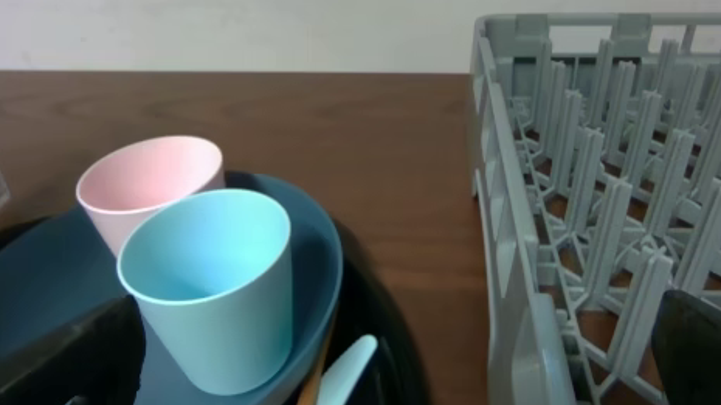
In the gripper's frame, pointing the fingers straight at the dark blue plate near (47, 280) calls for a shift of 20.3 cm to the left and 11.5 cm down.
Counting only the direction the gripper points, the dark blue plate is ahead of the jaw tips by 15.7 cm.
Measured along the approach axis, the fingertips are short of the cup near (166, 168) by 19.4 cm.
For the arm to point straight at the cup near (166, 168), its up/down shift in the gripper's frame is 6.1 cm down.
